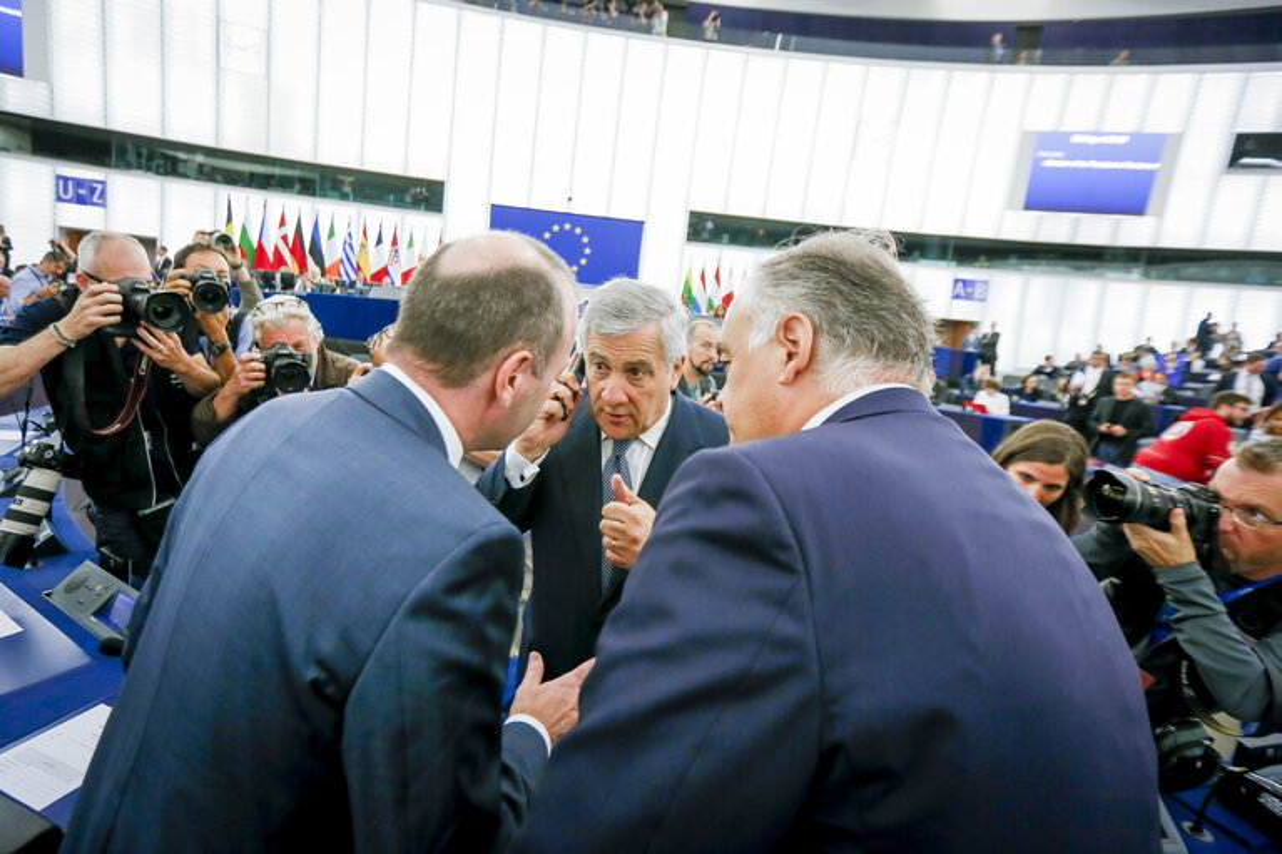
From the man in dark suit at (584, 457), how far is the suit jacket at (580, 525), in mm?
153 mm.

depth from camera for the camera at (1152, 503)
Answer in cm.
142.7 cm.

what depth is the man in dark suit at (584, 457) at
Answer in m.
1.638 m.

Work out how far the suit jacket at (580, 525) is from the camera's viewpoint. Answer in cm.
157.6 cm.

